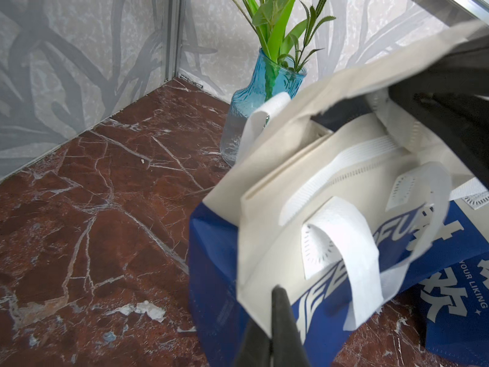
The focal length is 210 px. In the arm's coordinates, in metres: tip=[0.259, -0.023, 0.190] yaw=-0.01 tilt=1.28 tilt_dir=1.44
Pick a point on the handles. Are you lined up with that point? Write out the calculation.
Handles: pixel (341, 242)
Spot straight below the gripper: (208, 352)
Error right in the picture ~ 0.022 m
Error up in the picture ~ 0.017 m
Picture right, in the arm's axes = (cos(yaw), sin(yaw)) = (cos(-0.01), sin(-0.01)) = (1.000, -0.010)
Picture up, in the arm's axes = (-sin(yaw), cos(yaw)) = (0.010, 1.000)
Move = error right * picture right + error up * picture up = 0.022 * (1.000, -0.010) + 0.017 * (0.010, 1.000) = (0.022, 0.017) m
New position = tip + move = (0.259, -0.023) + (0.022, 0.017) = (0.281, -0.006) m
Distance to move = sqrt(0.022**2 + 0.017**2) = 0.028 m
Lined up (within 0.02 m)? 0.028 >= 0.02, so no
